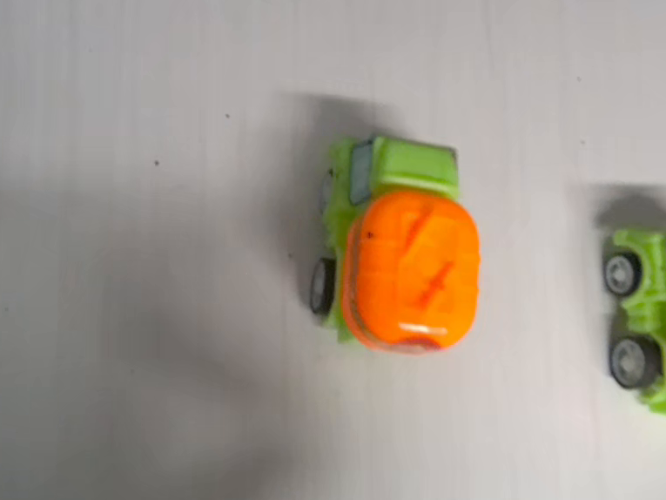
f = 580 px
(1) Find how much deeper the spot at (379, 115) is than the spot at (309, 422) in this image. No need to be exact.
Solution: 25mm behind.
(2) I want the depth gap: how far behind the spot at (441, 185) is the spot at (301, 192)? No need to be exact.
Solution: Around 24mm deeper.
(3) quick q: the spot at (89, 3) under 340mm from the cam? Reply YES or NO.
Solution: YES.
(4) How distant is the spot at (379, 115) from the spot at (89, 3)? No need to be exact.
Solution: Around 77mm, point to point.
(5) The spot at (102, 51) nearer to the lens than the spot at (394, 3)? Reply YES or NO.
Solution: YES.
